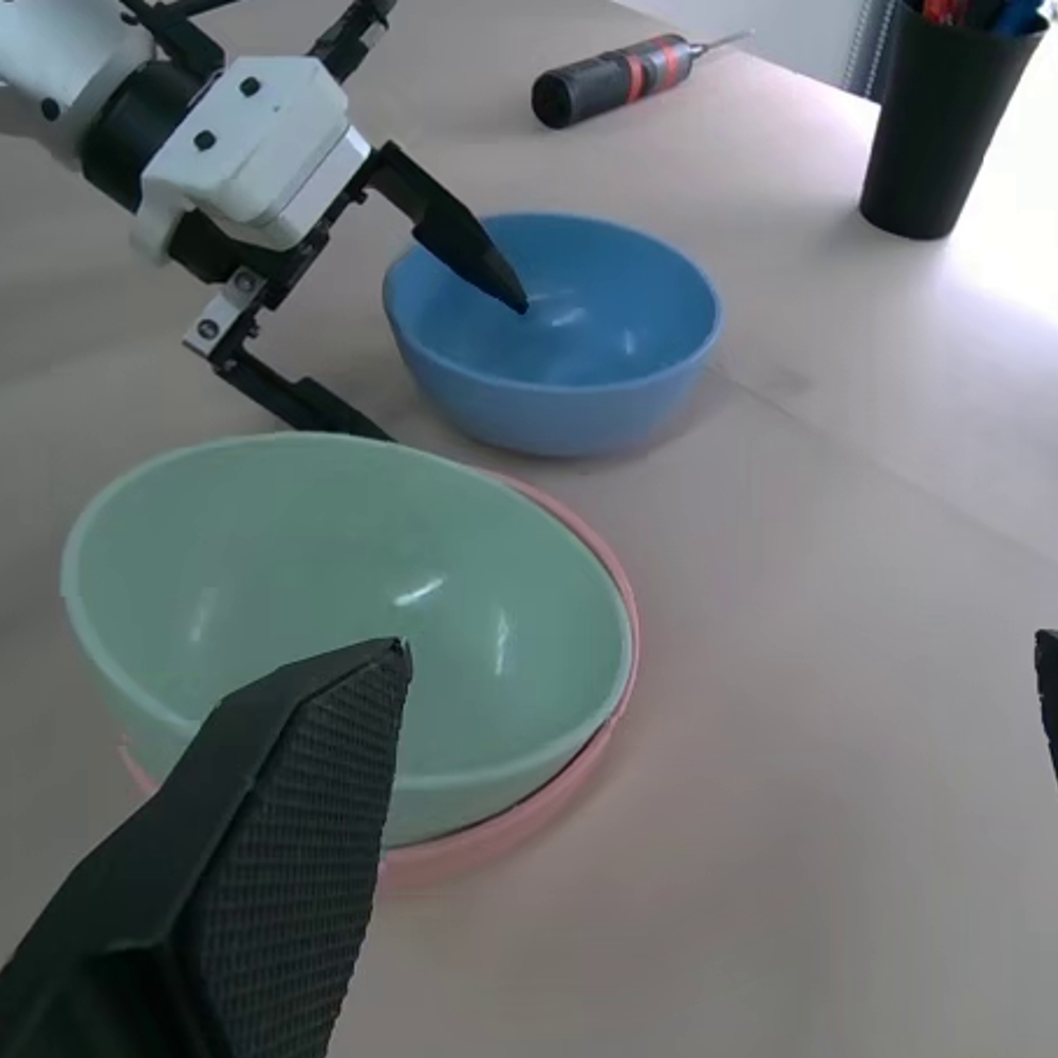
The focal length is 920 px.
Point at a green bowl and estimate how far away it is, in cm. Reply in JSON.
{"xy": [241, 558], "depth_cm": 26.2}
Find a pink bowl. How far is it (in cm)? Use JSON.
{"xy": [411, 868], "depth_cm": 24.9}
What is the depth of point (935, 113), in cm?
48.6
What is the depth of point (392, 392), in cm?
38.8
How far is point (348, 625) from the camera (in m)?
0.28
